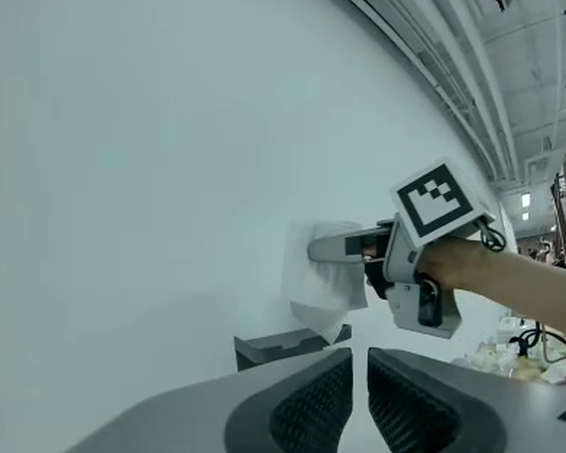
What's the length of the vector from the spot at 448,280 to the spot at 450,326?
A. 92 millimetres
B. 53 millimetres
B
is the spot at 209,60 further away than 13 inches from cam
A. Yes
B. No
A
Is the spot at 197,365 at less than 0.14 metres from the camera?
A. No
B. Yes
A
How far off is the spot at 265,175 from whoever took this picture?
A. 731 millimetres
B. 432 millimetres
B
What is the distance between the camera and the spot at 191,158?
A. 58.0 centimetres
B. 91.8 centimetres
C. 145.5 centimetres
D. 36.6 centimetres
D
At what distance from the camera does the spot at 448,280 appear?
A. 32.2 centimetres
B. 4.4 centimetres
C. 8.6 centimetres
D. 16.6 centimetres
D
